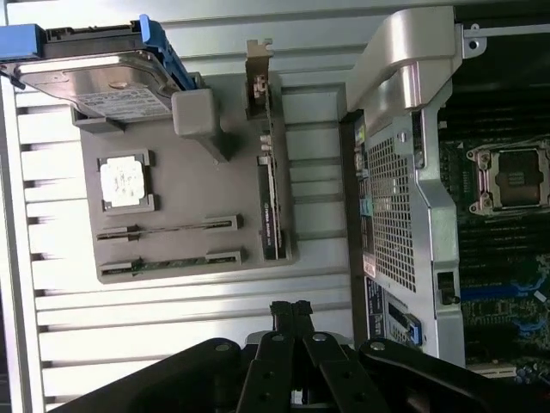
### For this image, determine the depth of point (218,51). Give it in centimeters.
Along the camera's viewing axis, point (218,51) is 36.5 centimeters out.

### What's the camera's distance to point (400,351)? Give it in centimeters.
The camera sees point (400,351) at a depth of 10.1 centimeters.

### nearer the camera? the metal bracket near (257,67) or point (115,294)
Weighing the metal bracket near (257,67) against point (115,294) for camera distance, the nearer is the metal bracket near (257,67).

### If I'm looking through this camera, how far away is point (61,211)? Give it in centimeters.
In camera coordinates, point (61,211) has a depth of 36.7 centimeters.

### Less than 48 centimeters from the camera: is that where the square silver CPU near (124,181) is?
Yes.

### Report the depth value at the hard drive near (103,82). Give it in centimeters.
From where the picture was taken, the hard drive near (103,82) is about 24.1 centimeters away.

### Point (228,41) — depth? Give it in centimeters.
The picture puts point (228,41) at a depth of 36.5 centimeters.

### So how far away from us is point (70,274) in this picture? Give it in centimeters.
Seen from the camera, point (70,274) lies at a depth of 36.8 centimeters.

